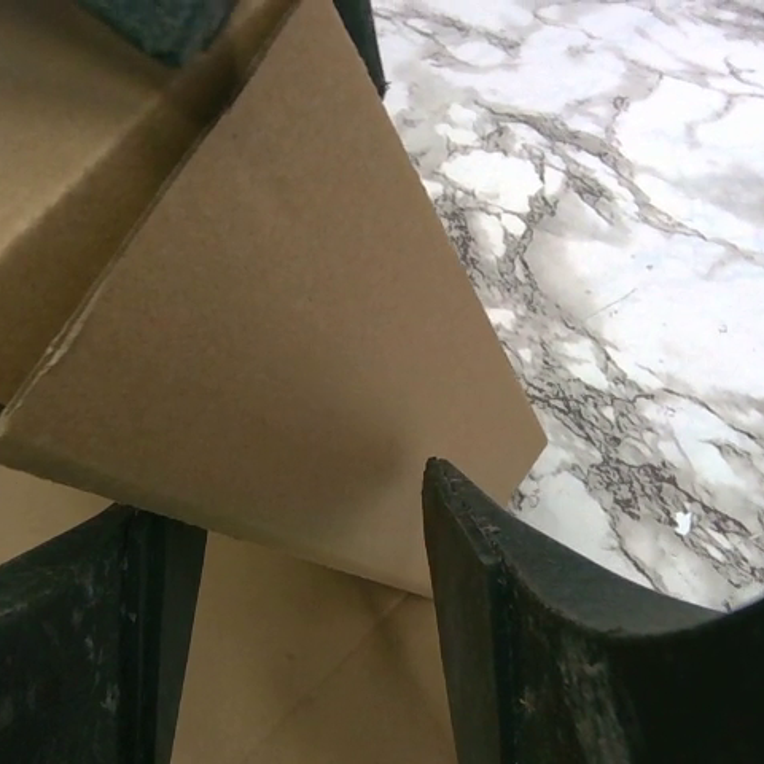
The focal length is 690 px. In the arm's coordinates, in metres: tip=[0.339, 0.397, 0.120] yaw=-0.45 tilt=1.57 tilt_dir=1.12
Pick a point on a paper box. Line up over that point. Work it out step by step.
Paper box: at (161, 282)
Spot straight below the gripper: (354, 638)
Offset right in the picture ≈ -0.007 m
Offset up in the picture ≈ -0.021 m, after correcting for the viewing angle (in raw pixels, the point is above the landing spot)
Picture right, in the arm's axes = (cos(yaw), sin(yaw)) = (cos(-0.45), sin(-0.45)) = (0.900, -0.435)
Picture up, in the arm's axes = (-sin(yaw), cos(yaw)) = (0.435, 0.900)
Move = offset right × picture right + offset up × picture up = -0.007 × (0.900, -0.435) + (-0.021) × (0.435, 0.900) = (-0.015, -0.016) m
Goal = tip + move = (0.339, 0.397) + (-0.015, -0.016) = (0.324, 0.381) m
Distance to move = √((-0.015)² + (-0.016)²) = 0.022 m
Lined up before the move (within 0.02 m)? 0.022 ≥ 0.02, so no
